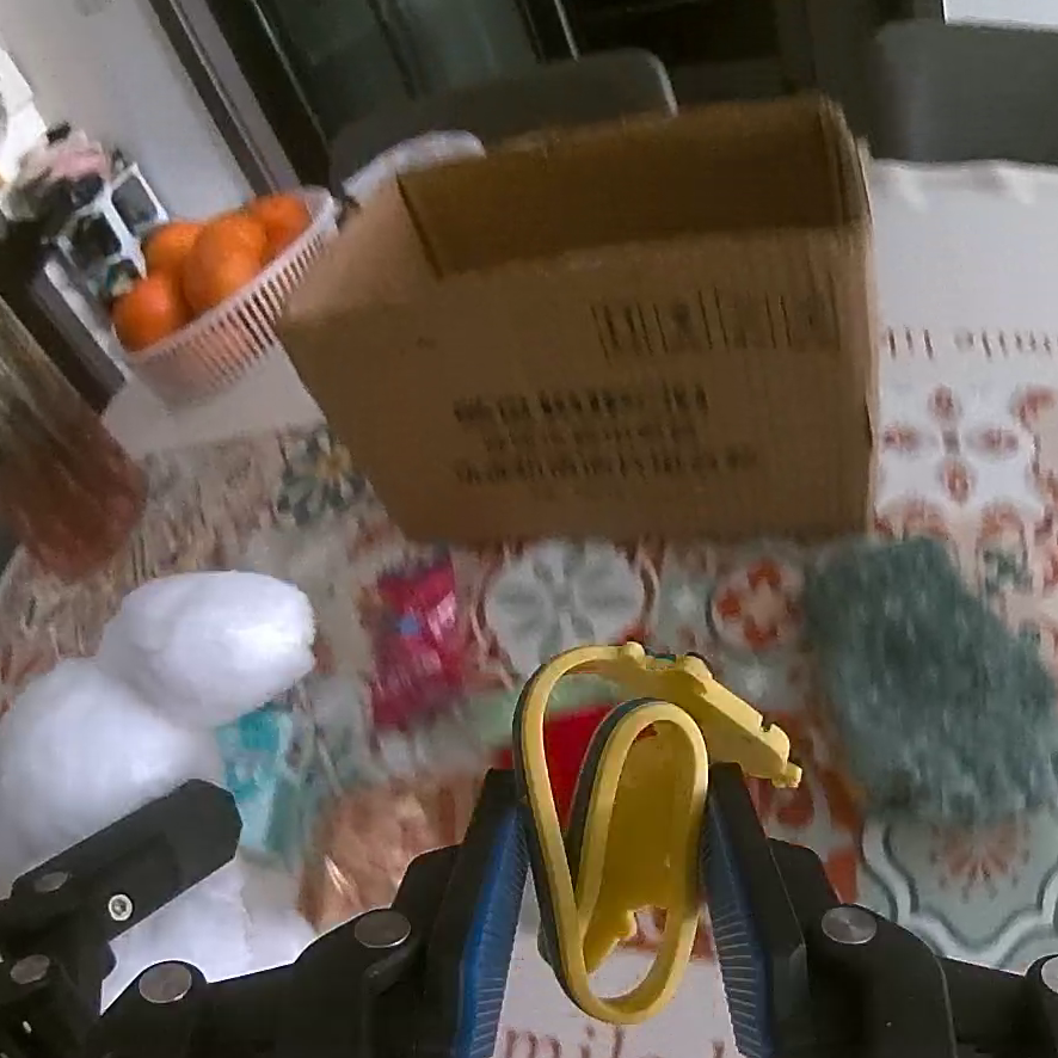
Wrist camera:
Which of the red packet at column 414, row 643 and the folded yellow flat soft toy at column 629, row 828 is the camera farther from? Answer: the red packet
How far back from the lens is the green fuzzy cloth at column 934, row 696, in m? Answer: approximately 0.245 m
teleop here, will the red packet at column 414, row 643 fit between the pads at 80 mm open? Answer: yes
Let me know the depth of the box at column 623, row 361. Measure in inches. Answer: approximately 10.0 in
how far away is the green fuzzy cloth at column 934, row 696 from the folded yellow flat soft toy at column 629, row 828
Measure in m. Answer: approximately 0.171 m
